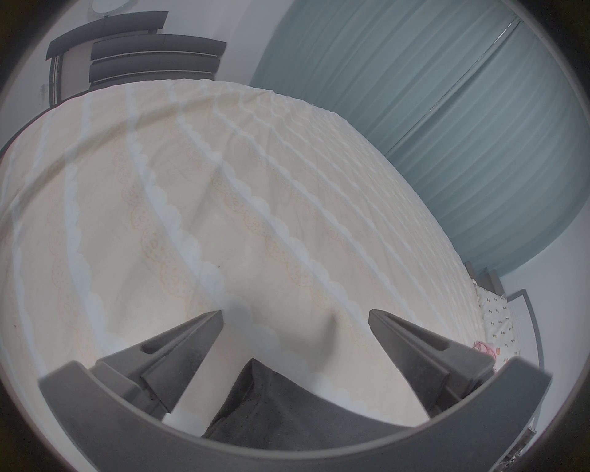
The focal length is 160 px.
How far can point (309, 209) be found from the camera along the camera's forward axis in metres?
0.196

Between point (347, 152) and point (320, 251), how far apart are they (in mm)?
395

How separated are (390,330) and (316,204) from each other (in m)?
0.168

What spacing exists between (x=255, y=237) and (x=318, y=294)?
0.077 meters

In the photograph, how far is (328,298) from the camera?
143mm

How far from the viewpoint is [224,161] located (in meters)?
0.168

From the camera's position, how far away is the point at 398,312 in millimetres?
185

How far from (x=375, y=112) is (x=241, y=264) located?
149.2 cm

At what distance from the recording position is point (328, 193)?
9.42 inches

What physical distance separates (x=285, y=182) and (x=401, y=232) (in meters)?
0.292

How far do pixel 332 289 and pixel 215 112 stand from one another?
330 millimetres

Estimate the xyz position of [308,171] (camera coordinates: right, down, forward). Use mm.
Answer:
(23, -104, 247)

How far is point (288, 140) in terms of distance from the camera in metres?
0.283

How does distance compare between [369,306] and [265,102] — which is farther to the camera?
[265,102]

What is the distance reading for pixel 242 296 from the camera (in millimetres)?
108

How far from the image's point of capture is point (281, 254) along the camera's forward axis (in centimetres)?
14.2

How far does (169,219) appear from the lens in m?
0.105

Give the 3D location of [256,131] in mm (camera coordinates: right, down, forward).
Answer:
(-66, -182, 243)

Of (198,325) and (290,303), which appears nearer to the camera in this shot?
(198,325)

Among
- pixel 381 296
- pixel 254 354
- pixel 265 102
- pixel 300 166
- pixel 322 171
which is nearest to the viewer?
pixel 254 354

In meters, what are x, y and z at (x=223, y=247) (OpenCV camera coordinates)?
(-0.055, 0.009, 0.118)

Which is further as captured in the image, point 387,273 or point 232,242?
point 387,273

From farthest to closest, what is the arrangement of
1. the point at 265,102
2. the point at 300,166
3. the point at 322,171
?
the point at 265,102 > the point at 322,171 > the point at 300,166
